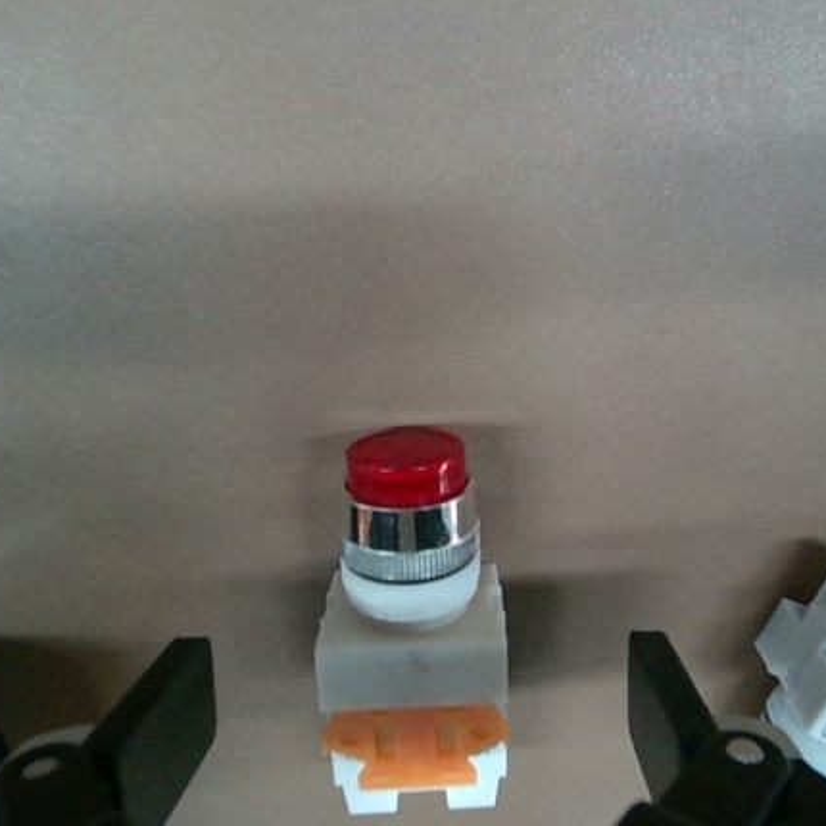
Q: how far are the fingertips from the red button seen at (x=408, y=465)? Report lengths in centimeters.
About 5.3 centimeters.

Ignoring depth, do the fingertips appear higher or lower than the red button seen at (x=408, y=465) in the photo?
Lower.

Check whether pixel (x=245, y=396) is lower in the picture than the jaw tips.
No.

